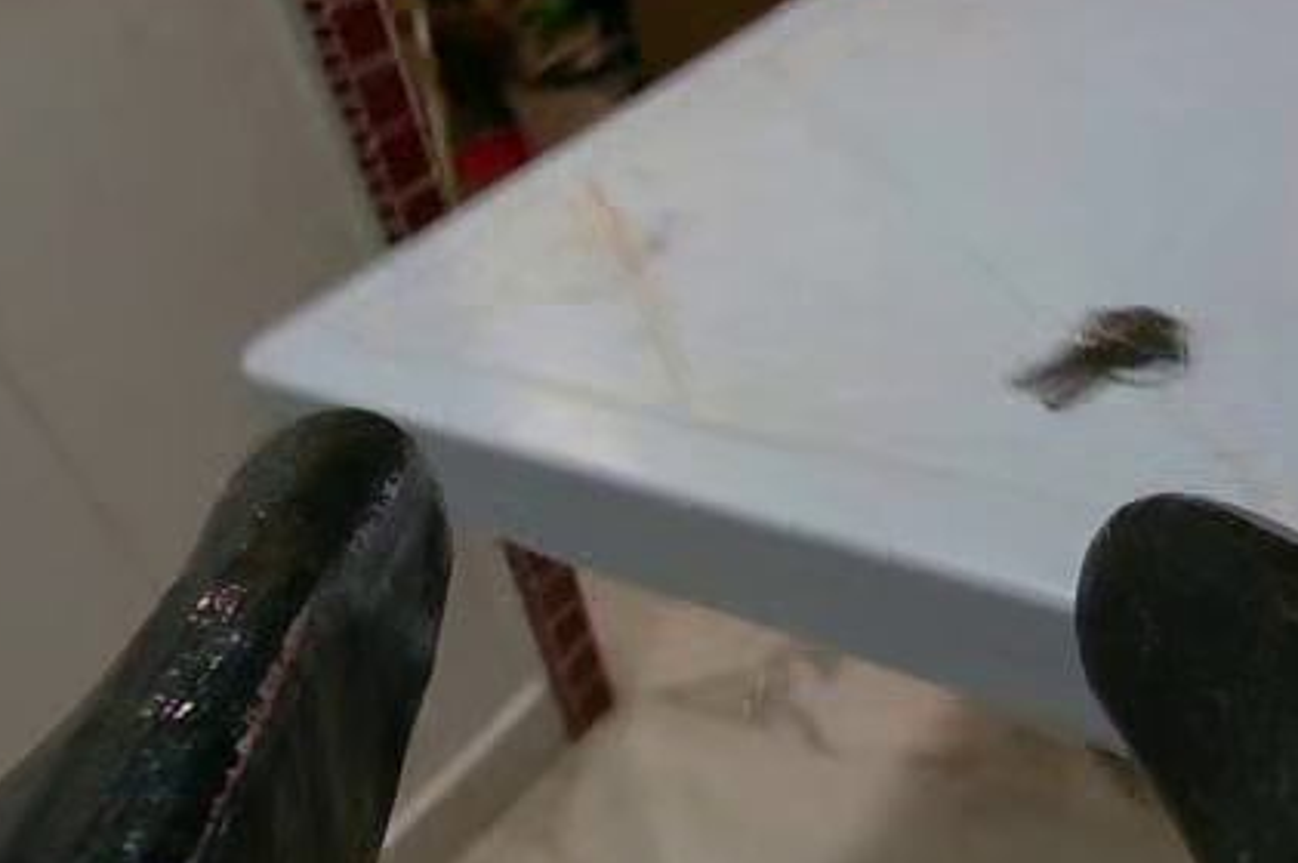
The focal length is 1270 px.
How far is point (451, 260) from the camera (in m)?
0.520
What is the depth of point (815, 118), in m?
0.573
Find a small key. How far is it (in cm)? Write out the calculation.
Location: (1117, 343)
Opposite edges: (1016, 384), (1178, 324)
Apparent size = sqrt((1178 - 1016)^2 + (384 - 324)^2) = 173 px
Physical size: about 5.0 cm
Distance from the camera = focal length * physical size / apparent size = 1270 * 5.0 / 173 = 36.7 cm
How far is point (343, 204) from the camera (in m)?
0.970
